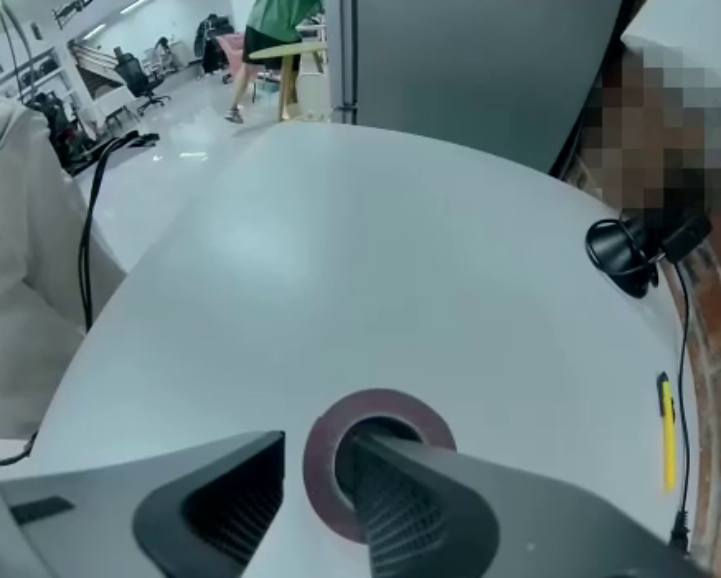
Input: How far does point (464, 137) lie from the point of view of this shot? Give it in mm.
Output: That's 569 mm.
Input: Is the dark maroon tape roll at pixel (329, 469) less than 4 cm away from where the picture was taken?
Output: no
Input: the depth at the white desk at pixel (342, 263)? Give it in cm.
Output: 18.8 cm, roughly.
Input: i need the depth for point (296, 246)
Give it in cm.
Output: Looks like 19.6 cm.
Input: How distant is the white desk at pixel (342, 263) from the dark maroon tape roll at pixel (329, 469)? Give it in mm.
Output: 138 mm or so.
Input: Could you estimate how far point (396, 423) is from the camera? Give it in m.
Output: 0.103 m.
